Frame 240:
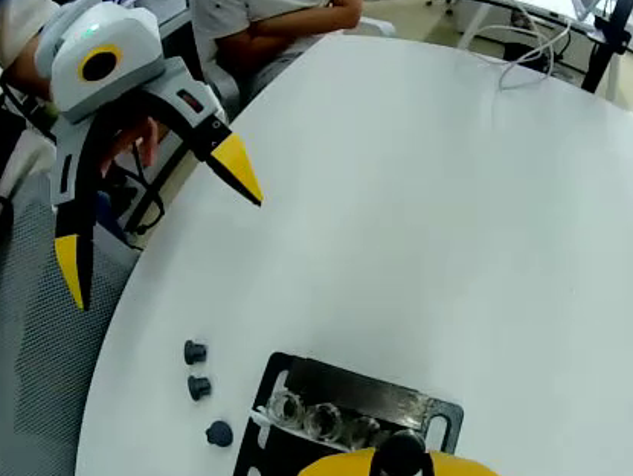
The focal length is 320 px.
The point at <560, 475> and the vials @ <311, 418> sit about 7.0 in from each other.
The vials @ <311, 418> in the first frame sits 5.8 in from the camera.
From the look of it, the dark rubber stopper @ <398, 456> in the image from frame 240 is 3.6 in from the camera.
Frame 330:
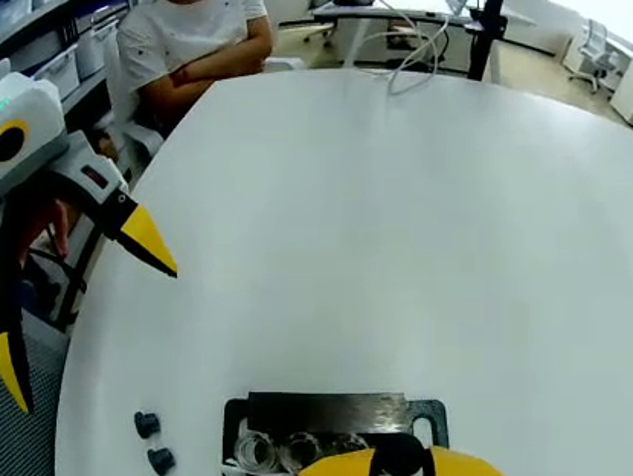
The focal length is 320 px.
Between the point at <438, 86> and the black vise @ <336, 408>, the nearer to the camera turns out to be the black vise @ <336, 408>.
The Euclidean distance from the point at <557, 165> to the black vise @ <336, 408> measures 15.0 in.
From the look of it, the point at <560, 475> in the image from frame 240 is 4.9 in from the camera.
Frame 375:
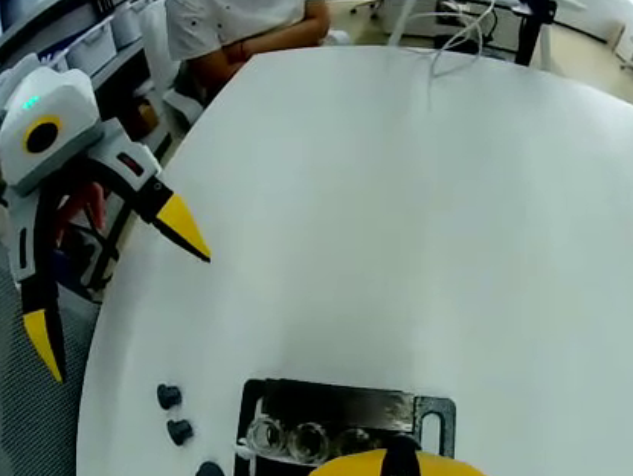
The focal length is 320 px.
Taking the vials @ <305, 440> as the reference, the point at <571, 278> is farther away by 2.5 in.
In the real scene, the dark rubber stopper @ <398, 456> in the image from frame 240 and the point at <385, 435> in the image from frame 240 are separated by 2.0 in, point to point.
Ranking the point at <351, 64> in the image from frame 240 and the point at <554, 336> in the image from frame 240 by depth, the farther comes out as the point at <351, 64> in the image from frame 240.
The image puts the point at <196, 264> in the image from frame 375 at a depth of 10.4 in.
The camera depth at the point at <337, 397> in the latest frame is 5.8 in.
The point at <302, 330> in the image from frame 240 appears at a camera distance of 8.8 in.
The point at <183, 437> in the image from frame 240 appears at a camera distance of 7.7 in.
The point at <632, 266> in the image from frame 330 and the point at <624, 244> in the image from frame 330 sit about 1.2 in from each other.
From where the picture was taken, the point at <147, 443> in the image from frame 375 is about 7.3 in away.
